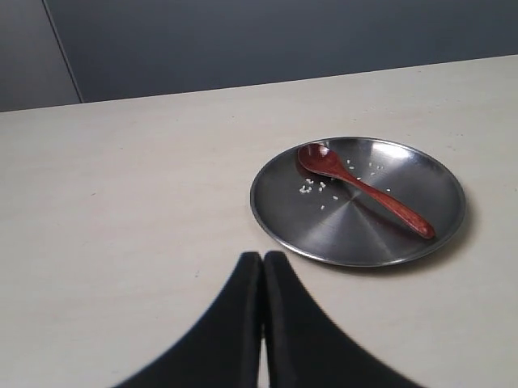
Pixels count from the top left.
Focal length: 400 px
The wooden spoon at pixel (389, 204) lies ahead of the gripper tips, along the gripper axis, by 234 millimetres.
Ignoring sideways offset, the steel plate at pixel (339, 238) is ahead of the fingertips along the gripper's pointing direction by 211 millimetres.
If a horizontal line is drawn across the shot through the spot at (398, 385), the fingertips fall above it.
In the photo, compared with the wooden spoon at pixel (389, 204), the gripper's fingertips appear lower.
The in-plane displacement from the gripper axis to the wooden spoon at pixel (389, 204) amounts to 120 millimetres to the right and 81 millimetres down.
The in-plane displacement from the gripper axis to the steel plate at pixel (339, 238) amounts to 71 millimetres to the right and 105 millimetres down.
